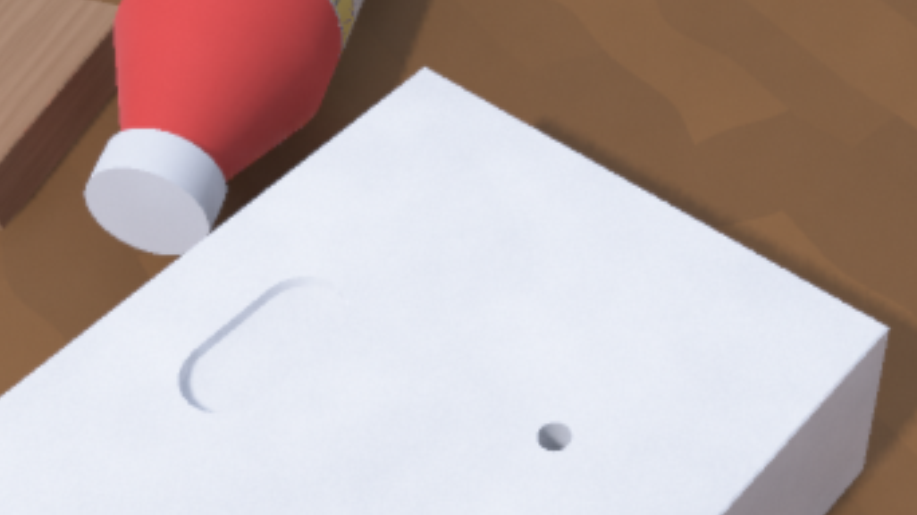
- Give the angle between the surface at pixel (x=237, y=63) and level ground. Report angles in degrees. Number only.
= 47
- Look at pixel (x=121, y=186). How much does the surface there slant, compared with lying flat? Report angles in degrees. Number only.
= 90
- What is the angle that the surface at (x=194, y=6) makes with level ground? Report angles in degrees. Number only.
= 23
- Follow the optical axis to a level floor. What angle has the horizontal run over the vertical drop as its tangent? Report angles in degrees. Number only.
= 42
